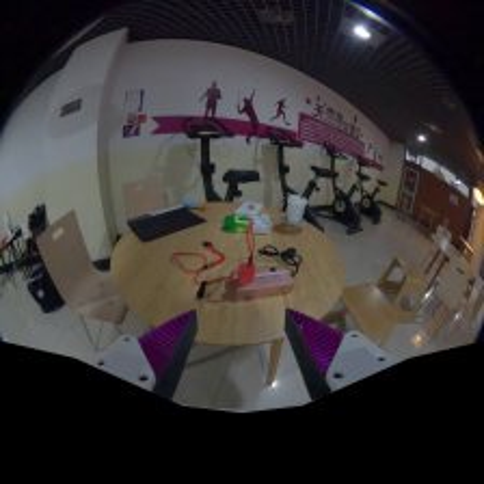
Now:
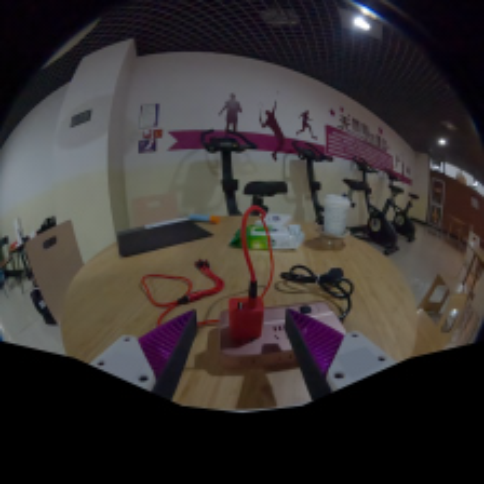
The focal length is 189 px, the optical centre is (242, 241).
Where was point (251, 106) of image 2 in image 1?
[230, 94]
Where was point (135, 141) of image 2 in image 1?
[119, 126]
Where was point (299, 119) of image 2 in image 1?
[274, 107]
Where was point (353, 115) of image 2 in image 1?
[329, 104]
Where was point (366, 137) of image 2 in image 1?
[339, 124]
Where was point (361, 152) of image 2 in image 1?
[333, 138]
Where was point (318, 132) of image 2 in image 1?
[292, 119]
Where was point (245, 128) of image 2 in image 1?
[222, 114]
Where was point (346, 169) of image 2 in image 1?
[315, 154]
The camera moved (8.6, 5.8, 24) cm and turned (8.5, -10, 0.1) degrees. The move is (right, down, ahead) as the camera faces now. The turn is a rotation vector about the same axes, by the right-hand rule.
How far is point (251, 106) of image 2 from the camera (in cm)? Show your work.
Same point in image 1: (230, 94)
Lens distortion: too large to triangulate
Depth ≈ 185.9 cm
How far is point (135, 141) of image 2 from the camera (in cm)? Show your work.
Same point in image 1: (119, 126)
Lens distortion: too large to triangulate
Depth ≈ 155.1 cm
